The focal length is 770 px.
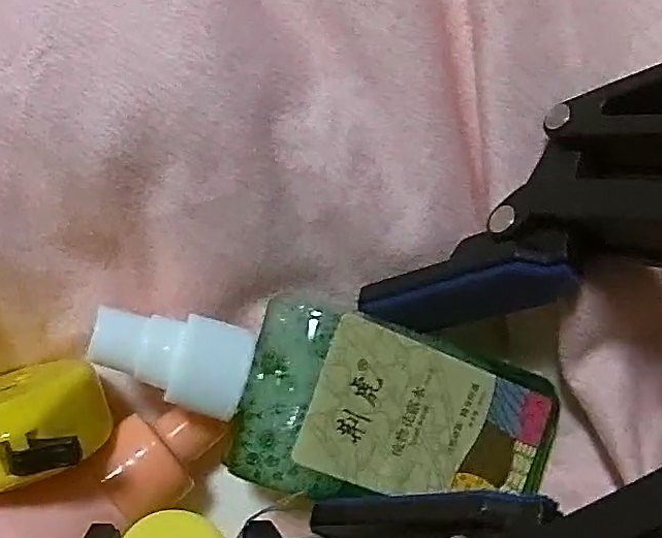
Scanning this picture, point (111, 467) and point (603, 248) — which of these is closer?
point (603, 248)

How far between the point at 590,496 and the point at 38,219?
146 mm

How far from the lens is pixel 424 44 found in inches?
6.98

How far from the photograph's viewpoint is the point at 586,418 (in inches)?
7.15

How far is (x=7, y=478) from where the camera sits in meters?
0.149

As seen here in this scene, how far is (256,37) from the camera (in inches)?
6.87

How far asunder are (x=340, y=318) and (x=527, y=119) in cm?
6.3

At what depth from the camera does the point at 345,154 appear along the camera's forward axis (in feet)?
0.587

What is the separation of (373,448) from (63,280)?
8.4 centimetres

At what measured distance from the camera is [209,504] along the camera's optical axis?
0.599ft

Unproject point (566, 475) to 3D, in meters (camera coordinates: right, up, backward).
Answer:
(0.058, -0.047, -0.175)

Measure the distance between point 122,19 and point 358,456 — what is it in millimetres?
113

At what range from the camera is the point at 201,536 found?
0.436ft

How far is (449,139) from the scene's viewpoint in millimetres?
180

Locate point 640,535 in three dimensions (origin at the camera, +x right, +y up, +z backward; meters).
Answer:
(0.048, -0.038, -0.105)

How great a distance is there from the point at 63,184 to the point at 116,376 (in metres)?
0.050

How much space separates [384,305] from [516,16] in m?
0.075

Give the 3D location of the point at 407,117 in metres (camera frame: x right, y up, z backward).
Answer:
(0.018, 0.035, -0.178)

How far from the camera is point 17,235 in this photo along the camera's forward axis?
0.572ft

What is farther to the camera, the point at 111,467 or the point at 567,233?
the point at 111,467

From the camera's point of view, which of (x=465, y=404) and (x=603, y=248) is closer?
(x=603, y=248)
